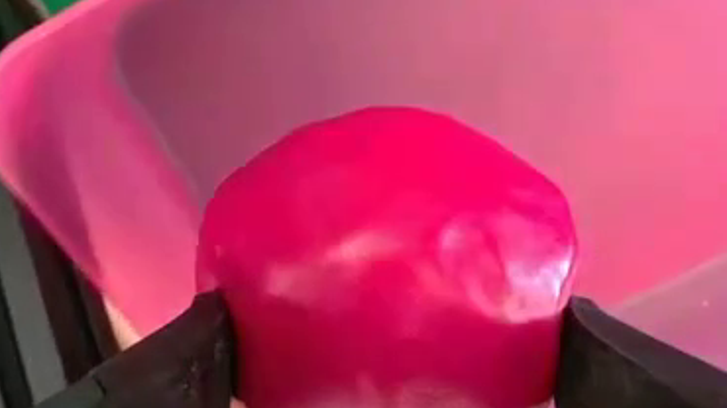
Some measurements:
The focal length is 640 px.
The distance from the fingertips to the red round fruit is 2.5 centimeters.
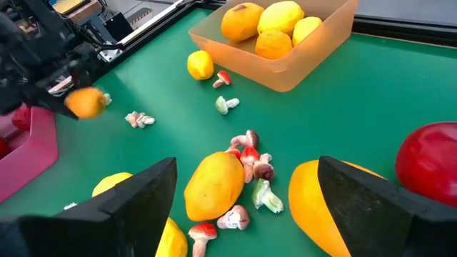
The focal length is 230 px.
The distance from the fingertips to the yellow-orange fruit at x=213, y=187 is 13.3 centimeters.
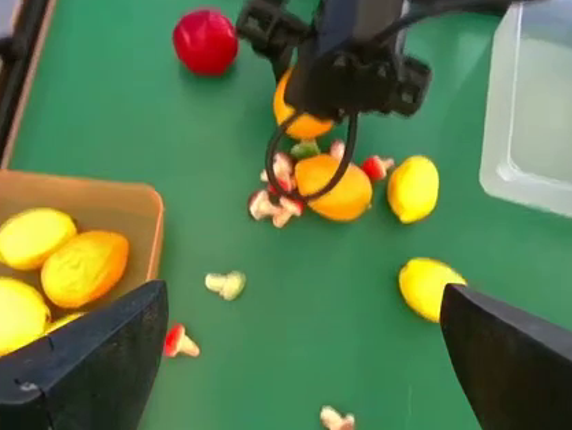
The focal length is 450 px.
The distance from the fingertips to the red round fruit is 41.2 centimeters.
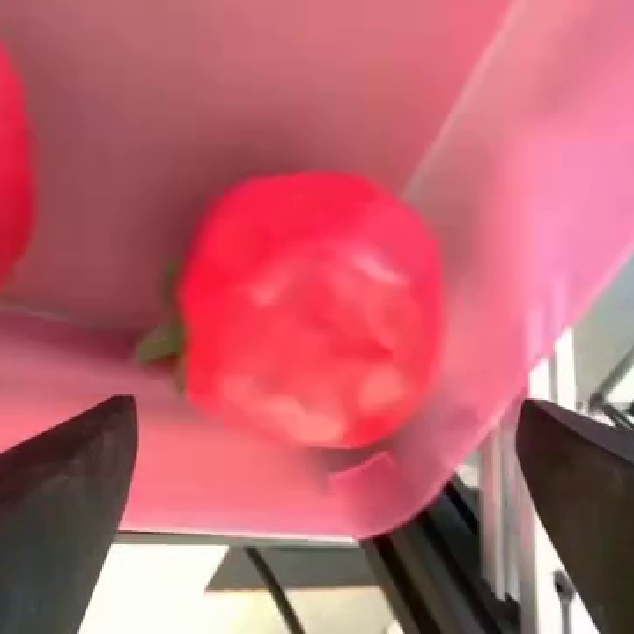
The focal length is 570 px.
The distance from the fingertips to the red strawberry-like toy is 2.7 centimeters.
